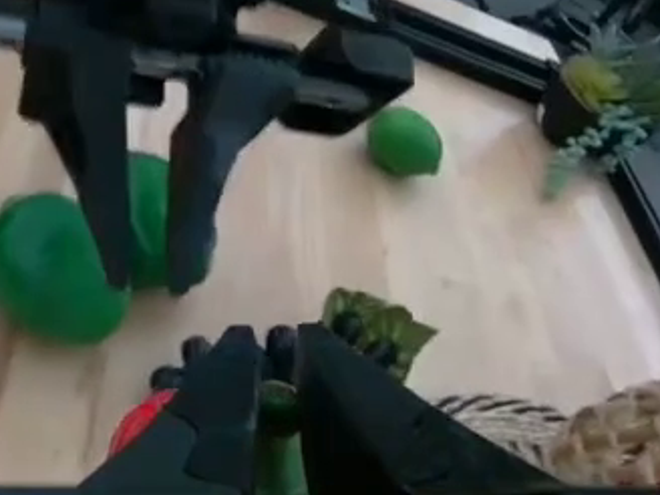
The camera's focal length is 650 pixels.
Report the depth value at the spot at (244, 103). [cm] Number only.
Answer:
21.0
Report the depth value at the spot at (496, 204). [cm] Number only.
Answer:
60.8
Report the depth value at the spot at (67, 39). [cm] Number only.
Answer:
18.1
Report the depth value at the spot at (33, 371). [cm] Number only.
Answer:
30.3
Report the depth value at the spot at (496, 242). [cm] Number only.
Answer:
56.9
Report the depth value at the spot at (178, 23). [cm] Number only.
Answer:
20.2
